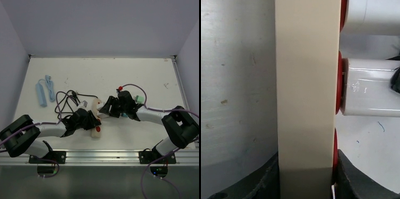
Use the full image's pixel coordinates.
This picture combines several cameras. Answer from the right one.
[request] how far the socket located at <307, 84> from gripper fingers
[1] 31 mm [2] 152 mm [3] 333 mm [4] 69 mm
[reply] [4] 69 mm
